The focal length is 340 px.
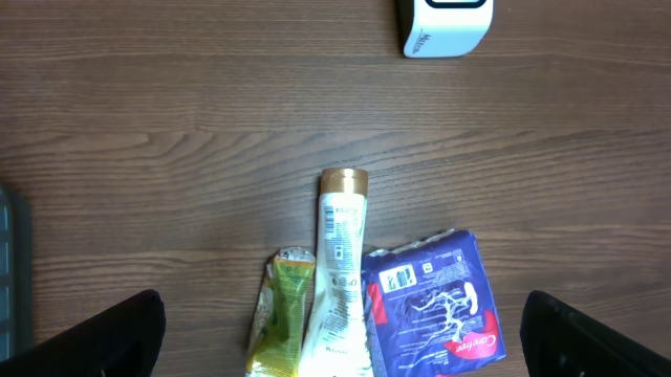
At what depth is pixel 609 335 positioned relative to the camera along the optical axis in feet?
0.22

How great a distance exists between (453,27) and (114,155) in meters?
0.38

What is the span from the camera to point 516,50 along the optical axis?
0.43m

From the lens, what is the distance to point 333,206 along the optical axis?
0.33 m

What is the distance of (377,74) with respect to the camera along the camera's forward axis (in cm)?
40.2

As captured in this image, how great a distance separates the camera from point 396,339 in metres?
0.31

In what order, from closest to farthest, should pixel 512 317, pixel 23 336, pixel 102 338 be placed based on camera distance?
pixel 102 338 → pixel 23 336 → pixel 512 317

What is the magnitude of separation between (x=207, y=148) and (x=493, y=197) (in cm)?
33.1

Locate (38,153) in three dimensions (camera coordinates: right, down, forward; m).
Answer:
(-0.303, -0.037, 0.341)

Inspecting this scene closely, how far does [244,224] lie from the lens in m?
0.36

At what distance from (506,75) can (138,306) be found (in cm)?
46.5

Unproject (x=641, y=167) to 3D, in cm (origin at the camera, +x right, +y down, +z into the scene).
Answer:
(39.2, -3.0, 43.5)

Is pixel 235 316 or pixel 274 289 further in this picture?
pixel 235 316

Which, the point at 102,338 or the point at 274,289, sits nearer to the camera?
the point at 102,338

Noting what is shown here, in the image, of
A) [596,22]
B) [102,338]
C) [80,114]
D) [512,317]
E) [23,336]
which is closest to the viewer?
[102,338]

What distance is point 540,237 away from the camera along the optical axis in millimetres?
403

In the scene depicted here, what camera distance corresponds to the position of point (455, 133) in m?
0.41

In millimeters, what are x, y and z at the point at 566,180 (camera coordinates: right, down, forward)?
(284, -11, 417)

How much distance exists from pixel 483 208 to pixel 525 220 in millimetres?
55

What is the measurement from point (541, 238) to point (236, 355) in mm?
367

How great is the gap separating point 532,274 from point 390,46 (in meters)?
0.32

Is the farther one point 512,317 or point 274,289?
point 512,317

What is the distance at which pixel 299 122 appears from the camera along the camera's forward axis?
1.252 ft
